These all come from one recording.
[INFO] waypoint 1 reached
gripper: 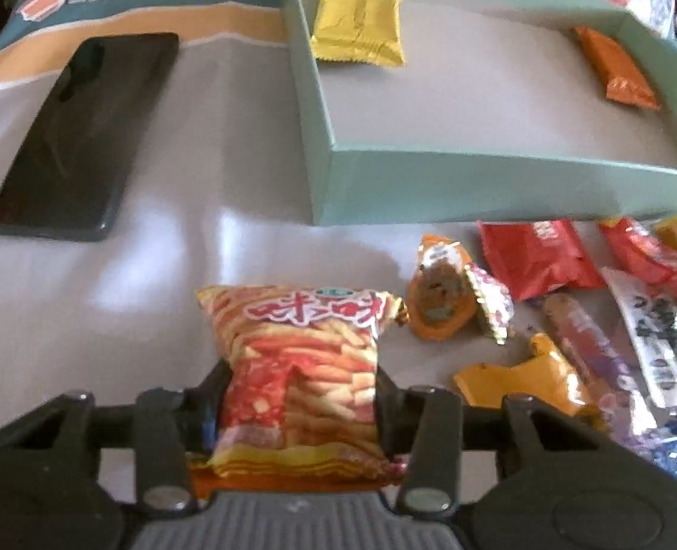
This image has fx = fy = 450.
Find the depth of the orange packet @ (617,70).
32.4 cm
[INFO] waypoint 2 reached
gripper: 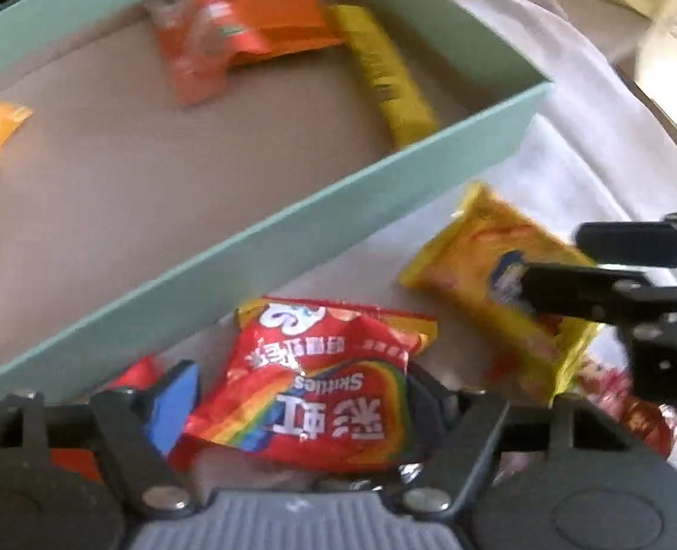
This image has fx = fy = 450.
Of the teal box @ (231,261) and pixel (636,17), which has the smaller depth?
the teal box @ (231,261)
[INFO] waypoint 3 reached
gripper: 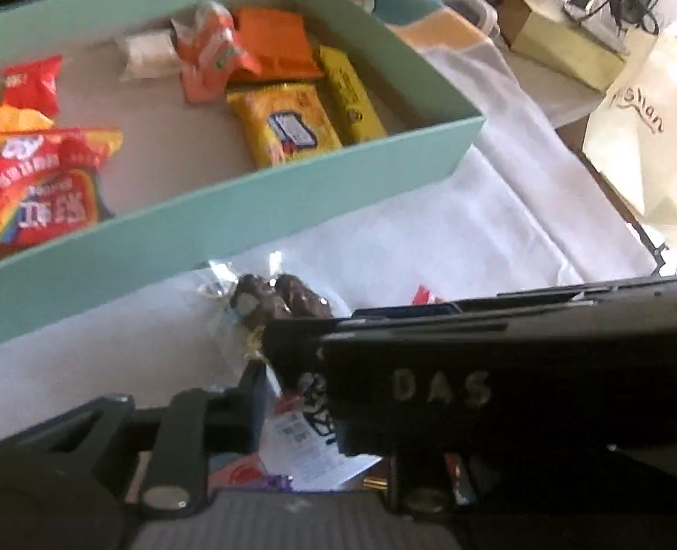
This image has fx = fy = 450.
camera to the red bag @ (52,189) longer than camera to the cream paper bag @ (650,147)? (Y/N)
N
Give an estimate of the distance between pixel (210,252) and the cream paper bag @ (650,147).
65.6 cm
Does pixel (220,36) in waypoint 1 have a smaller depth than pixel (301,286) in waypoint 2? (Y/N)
N
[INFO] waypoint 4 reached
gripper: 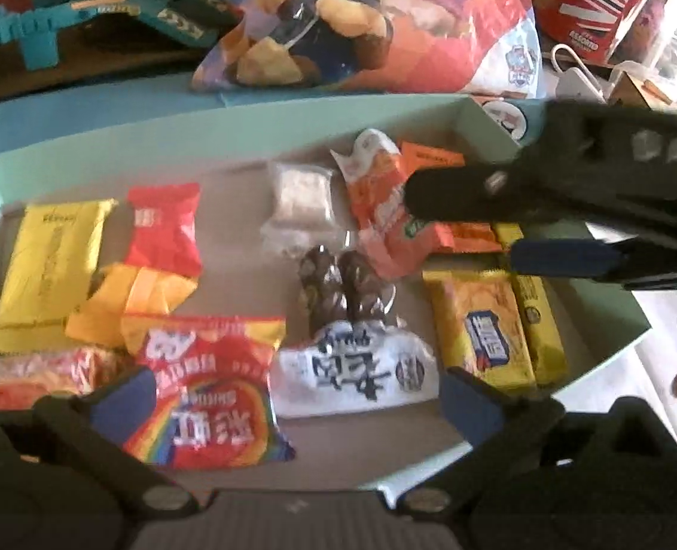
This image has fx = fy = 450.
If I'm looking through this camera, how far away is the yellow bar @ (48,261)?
21.8 cm
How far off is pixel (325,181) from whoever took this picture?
30.0 cm
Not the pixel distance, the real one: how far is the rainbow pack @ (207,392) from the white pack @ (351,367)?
7.4 cm
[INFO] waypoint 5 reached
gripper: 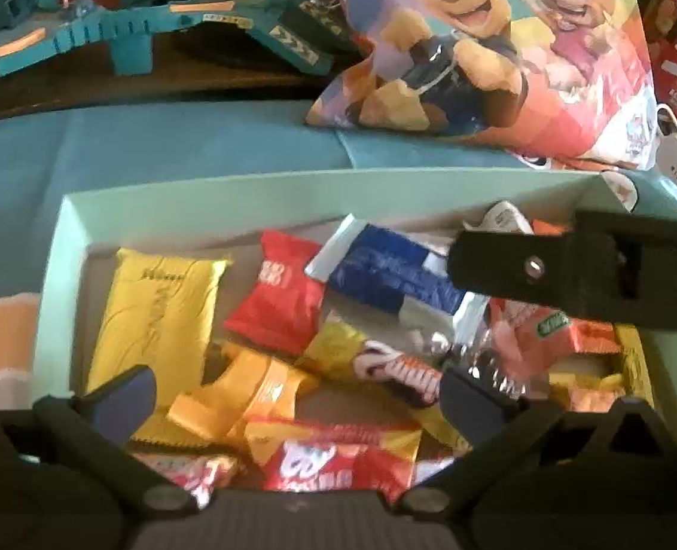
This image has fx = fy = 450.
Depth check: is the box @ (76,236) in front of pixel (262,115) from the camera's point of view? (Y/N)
Y
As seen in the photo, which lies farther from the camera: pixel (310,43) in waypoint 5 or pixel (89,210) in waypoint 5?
pixel (310,43) in waypoint 5
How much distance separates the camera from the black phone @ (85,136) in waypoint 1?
21.4 cm
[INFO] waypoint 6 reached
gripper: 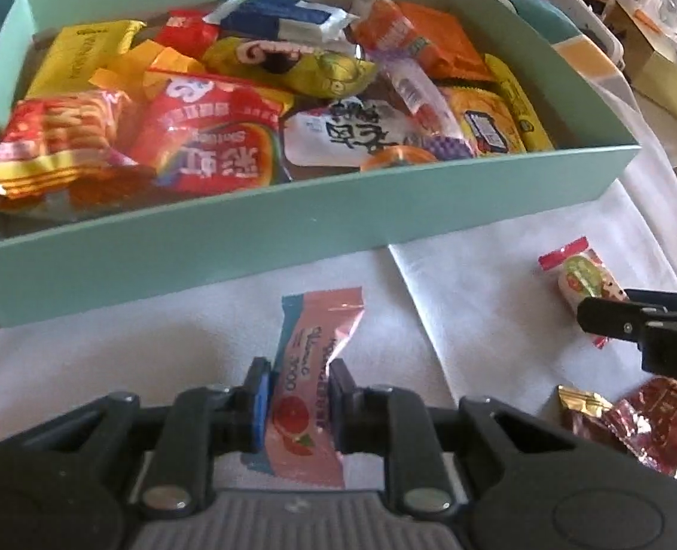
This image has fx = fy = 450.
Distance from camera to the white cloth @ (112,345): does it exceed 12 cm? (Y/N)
Y
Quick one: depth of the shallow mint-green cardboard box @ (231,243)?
17.1 cm
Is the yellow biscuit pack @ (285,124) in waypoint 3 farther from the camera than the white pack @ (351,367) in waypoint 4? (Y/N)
Y
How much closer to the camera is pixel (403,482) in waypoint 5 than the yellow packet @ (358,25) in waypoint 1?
8.8 cm
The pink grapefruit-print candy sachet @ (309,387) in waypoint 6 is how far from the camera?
12.8 cm
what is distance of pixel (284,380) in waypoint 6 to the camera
13.1 cm
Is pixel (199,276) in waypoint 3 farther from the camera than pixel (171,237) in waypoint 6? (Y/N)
Y
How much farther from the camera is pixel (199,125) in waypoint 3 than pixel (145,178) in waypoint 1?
5.8 cm
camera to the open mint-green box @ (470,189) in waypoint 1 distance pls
20.9 cm
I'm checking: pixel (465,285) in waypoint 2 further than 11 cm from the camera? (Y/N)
Y
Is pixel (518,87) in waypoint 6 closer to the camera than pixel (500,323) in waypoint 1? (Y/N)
N
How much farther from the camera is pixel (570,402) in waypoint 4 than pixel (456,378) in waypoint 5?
13.0 cm
